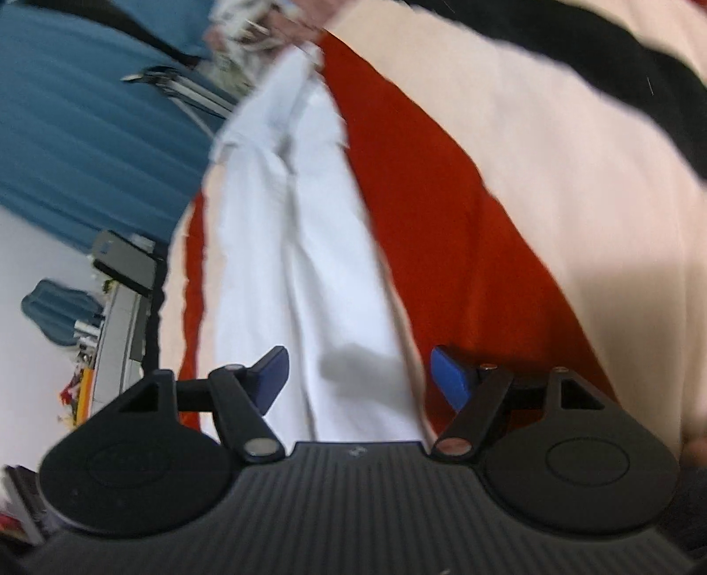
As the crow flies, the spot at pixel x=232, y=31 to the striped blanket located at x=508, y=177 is 1.16 meters.
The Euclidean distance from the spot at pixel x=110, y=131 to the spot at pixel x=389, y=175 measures 1.74 meters.
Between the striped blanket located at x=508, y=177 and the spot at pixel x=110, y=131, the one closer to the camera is the striped blanket located at x=508, y=177.
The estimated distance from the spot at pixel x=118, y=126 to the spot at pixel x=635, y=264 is 1.89 meters.
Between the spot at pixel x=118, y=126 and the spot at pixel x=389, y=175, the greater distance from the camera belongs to the spot at pixel x=118, y=126.
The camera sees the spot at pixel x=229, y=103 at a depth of 1.23 meters.
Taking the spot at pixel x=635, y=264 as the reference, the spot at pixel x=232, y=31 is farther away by 0.74 meters.
